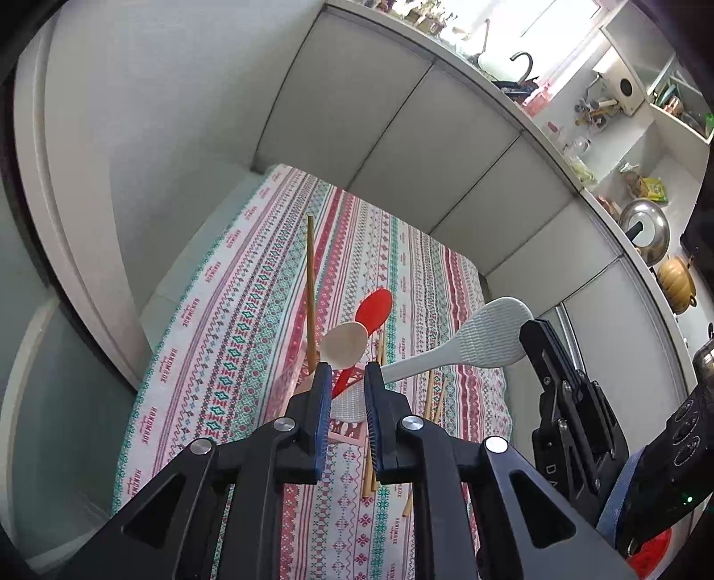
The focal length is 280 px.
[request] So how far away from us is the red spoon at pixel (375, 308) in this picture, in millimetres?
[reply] 220 mm
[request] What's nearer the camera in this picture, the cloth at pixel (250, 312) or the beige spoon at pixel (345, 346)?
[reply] The beige spoon
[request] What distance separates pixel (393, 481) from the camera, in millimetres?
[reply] 65 mm
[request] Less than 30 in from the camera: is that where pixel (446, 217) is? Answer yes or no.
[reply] No
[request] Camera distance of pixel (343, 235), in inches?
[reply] 20.4 in
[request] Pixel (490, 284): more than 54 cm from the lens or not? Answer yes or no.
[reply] Yes
